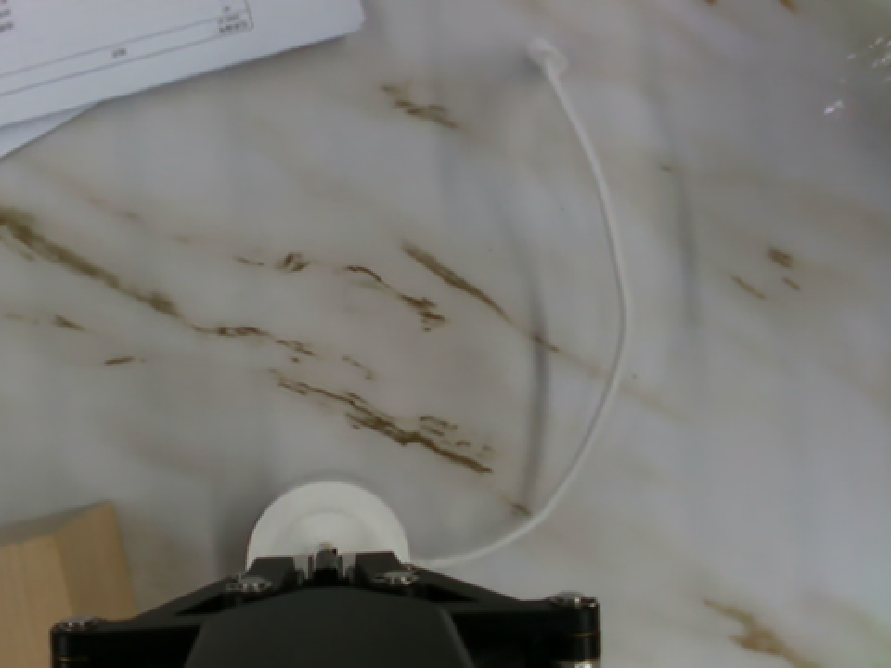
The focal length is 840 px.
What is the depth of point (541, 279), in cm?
32.2
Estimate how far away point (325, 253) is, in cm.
32.4
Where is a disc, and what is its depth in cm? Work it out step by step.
Pixel: (329, 511)
Endpoints: (258, 522), (397, 521)
Apparent span = sqrt((397 - 258)^2 + (522 - 521)^2) = 139 px
Physical span ≈ 5.1 cm
Distance from the camera = focal length * physical span / apparent span = 840 * 5.1 / 139 = 30.8 cm
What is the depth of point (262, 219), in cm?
32.5
